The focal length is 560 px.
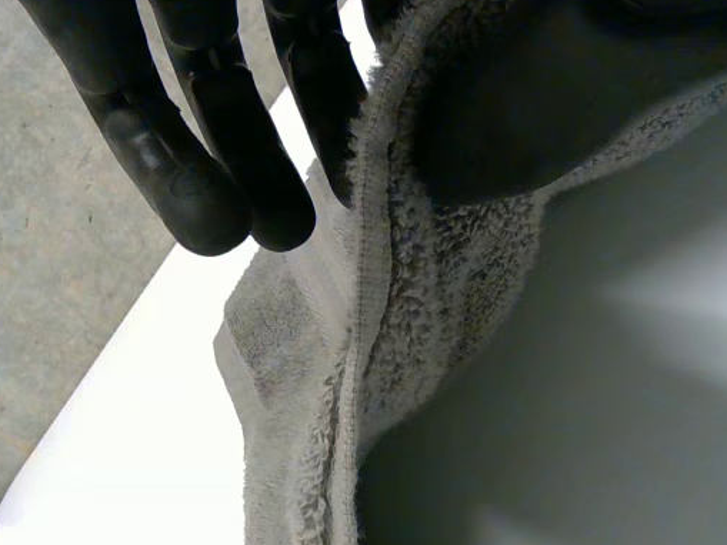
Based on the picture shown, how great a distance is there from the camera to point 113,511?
1.398 ft

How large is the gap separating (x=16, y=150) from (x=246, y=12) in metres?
0.32

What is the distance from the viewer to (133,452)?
18.07 inches

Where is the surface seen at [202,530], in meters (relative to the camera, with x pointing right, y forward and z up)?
(-0.094, 0.330, -0.150)

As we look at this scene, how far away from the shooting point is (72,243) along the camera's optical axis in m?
0.66

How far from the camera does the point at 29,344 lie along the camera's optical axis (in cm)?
66.0

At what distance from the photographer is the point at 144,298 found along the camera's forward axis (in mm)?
683

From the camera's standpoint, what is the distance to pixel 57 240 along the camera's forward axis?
65.4 centimetres

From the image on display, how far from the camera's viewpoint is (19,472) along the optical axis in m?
0.67

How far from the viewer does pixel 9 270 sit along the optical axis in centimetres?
63.6

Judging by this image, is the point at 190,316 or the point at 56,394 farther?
the point at 56,394

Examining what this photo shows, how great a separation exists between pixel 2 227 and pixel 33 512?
0.31 m

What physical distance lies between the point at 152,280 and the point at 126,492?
332 mm

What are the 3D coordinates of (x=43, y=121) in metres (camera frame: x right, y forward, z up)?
(-0.361, 0.627, 0.170)

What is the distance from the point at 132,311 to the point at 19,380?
146 millimetres

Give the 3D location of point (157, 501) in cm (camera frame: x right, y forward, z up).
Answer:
(-13.9, 38.4, -15.6)

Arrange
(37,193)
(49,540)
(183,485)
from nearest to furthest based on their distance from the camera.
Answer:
(183,485), (49,540), (37,193)

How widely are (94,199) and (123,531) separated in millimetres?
410

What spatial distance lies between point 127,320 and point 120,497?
0.30 meters

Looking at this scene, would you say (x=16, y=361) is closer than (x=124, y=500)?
No

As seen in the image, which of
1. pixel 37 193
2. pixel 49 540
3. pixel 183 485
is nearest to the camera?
pixel 183 485

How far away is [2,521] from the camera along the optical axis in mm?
620
